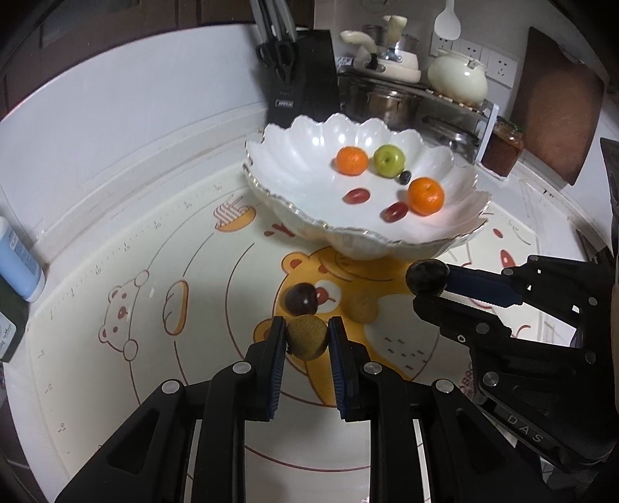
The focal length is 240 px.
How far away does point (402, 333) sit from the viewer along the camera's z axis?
180mm

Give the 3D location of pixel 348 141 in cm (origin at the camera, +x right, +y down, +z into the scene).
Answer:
(6.5, -18.7, 32.8)

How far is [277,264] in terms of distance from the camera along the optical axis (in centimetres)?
22.2

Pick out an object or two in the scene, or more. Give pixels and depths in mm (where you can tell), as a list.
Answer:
- white scalloped bowl (294, 154): 306 mm
- brown-green round fruit (306, 337): 108 mm
- tan round fruit (361, 307): 181 mm
- jar (503, 147)
- cream kettle (456, 77)
- blueberry (404, 177): 297 mm

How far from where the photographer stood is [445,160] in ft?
0.909

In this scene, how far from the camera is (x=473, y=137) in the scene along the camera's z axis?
1.453 ft

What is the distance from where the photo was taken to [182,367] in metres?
0.154

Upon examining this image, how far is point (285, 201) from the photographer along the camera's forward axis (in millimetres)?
164

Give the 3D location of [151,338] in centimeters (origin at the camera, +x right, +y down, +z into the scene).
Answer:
(-13.3, 6.5, 16.6)

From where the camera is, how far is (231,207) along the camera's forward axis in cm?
27.5

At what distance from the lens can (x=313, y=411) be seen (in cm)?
14.1

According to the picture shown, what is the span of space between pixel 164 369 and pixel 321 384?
124mm

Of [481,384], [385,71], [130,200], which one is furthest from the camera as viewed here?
[385,71]

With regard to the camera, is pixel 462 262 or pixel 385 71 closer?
pixel 462 262

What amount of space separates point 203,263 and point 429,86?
0.650 m

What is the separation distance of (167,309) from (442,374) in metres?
0.242

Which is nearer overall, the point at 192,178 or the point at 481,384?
the point at 481,384

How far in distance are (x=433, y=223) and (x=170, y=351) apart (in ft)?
0.991
